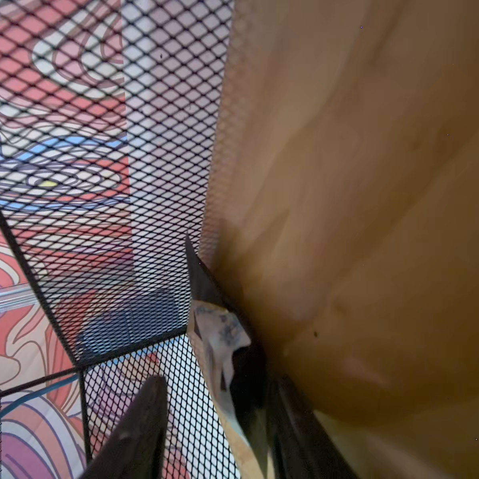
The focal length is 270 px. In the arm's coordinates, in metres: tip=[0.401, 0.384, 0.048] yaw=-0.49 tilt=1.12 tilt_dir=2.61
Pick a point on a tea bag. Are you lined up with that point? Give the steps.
Tea bag: at (218, 344)
Spot straight below the gripper: (228, 392)
Gap right in the picture: about -0.008 m
Gap up in the picture: about 0.014 m
Picture right, in the arm's axes = (cos(yaw), sin(yaw)) = (cos(-0.49), sin(-0.49)) = (0.882, -0.471)
Picture up, in the arm's axes = (-sin(yaw), cos(yaw)) = (0.471, 0.882)
Move = gap right * picture right + gap up * picture up = -0.008 * (0.882, -0.471) + 0.014 * (0.471, 0.882) = (0.000, 0.016) m
New position = tip + move = (0.401, 0.384) + (0.000, 0.016) = (0.401, 0.400) m
Distance to move = sqrt(0.000^2 + 0.016^2) = 0.016 m
Lined up (within 0.02 m)? 0.016 < 0.02, so yes
